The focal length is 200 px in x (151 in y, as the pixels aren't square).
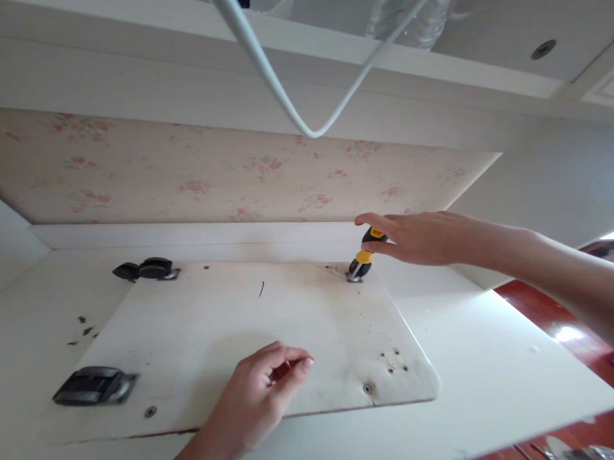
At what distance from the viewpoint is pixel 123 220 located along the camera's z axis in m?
0.521

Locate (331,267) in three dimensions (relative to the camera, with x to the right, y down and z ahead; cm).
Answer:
(5.7, 11.6, 46.3)

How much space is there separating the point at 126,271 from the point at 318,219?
546mm

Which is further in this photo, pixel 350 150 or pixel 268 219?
pixel 268 219

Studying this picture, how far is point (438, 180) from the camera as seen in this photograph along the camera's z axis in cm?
63.4

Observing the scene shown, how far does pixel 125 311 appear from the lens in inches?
12.38

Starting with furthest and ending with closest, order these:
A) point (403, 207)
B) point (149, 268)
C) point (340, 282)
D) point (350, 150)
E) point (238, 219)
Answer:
point (403, 207) → point (238, 219) → point (350, 150) → point (340, 282) → point (149, 268)

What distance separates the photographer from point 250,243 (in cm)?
58.1

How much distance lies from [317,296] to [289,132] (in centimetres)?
44.0

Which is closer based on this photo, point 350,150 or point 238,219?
point 350,150

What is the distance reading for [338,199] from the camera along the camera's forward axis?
0.604m

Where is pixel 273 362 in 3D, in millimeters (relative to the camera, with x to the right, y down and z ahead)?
(-38, 200, 225)

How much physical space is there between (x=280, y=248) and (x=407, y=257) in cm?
42.2

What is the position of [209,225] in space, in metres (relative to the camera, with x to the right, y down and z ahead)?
(-0.292, -0.017, 0.578)

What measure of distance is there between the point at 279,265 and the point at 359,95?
1.521ft

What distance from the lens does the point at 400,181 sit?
0.603 meters

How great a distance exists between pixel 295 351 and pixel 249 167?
46.1cm

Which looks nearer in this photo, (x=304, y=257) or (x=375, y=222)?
(x=375, y=222)

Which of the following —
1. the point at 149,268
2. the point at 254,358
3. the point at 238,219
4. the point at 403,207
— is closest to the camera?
the point at 254,358

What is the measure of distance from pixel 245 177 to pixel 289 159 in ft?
0.394

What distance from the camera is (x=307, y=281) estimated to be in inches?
16.48

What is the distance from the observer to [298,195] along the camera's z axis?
560mm

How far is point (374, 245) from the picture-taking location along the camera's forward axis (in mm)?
269
